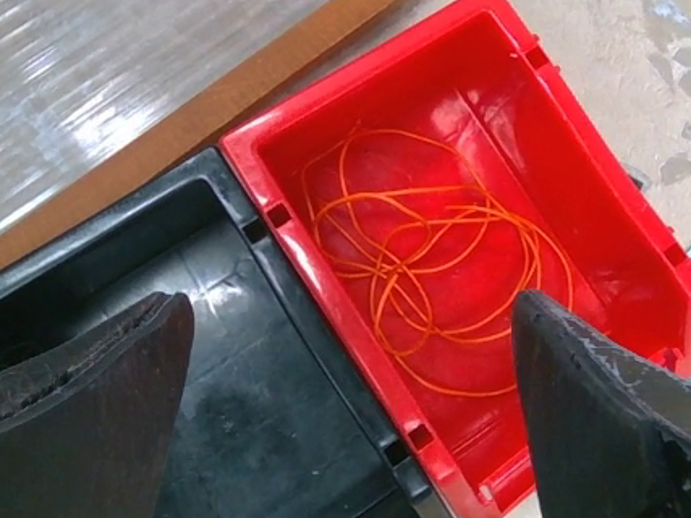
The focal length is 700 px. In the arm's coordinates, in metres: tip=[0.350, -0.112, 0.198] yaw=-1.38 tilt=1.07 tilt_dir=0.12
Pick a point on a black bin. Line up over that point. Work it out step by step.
Black bin: pixel (296, 491)
Where the gripper would land: (326, 326)
Gap right in the image: about -0.007 m
Gap up in the image: about -0.068 m
Image right, in the arm's axes = (cos(yaw), sin(yaw)) = (cos(-1.38), sin(-1.38)) = (0.190, -0.982)
Image up, in the arm's axes = (-sin(yaw), cos(yaw)) = (0.982, 0.190)
Move = gap right * image right + gap up * image up = -0.007 * (0.190, -0.982) + (-0.068) * (0.982, 0.190) = (-0.068, -0.006) m
Target = tip + move = (0.350, -0.112) + (-0.068, -0.006) = (0.282, -0.118) m
Length of the move = sqrt((-0.068)^2 + (-0.006)^2) = 0.068 m
Lined up already (within 0.02 m)? 0.068 >= 0.02, so no
